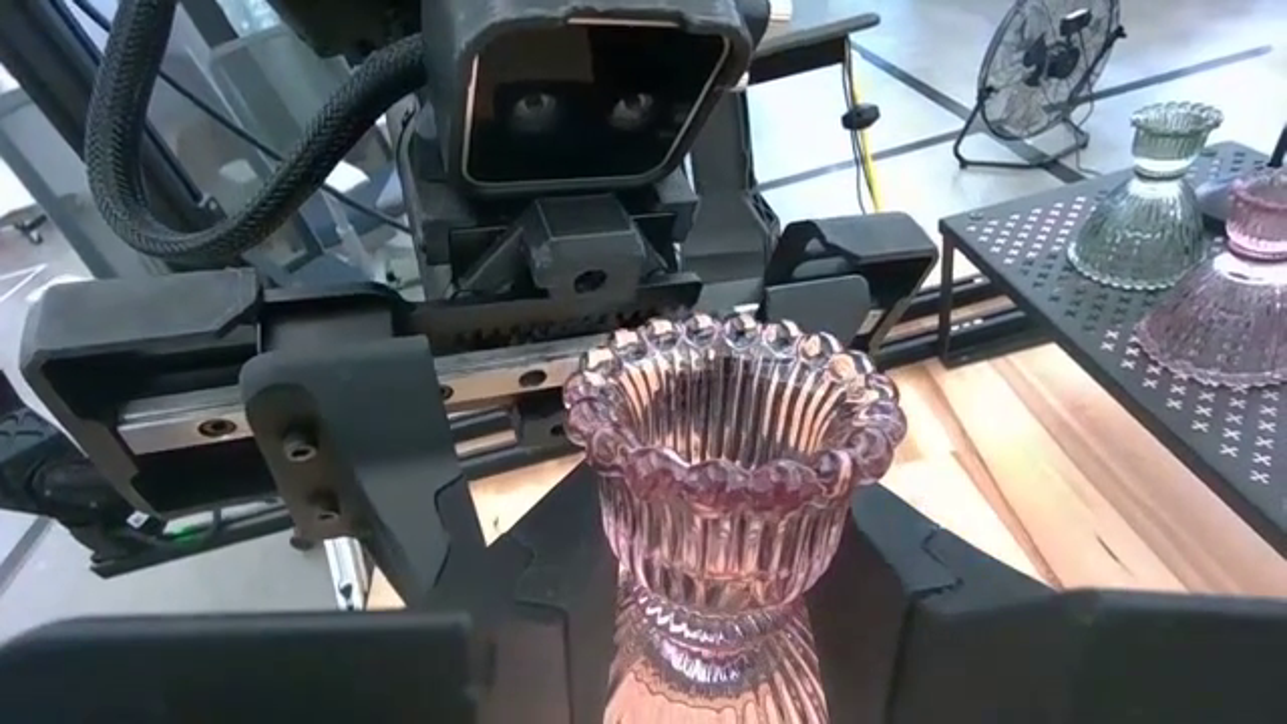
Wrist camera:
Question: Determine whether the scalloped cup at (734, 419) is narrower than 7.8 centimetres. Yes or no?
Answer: yes

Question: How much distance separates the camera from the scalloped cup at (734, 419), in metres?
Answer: Somewhere near 0.088 metres.

